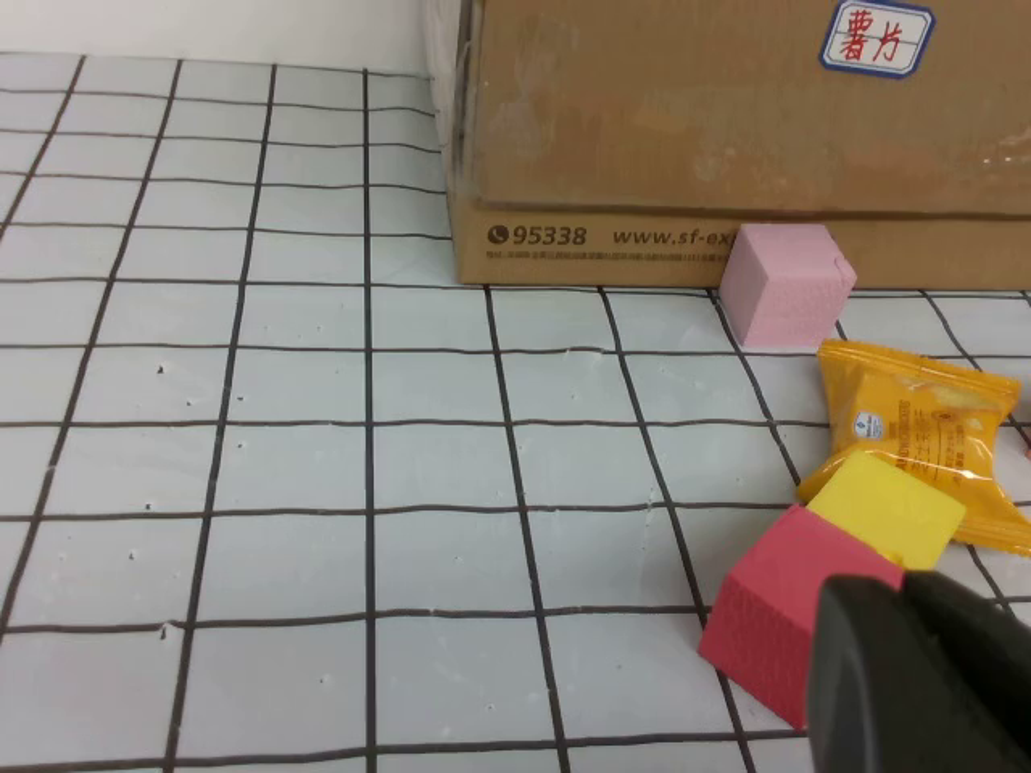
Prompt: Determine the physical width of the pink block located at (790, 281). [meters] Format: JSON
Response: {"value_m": 0.054}

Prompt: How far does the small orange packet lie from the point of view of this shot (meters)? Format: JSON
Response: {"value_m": 0.338}

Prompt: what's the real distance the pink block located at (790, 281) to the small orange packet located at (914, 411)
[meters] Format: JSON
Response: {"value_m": 0.076}

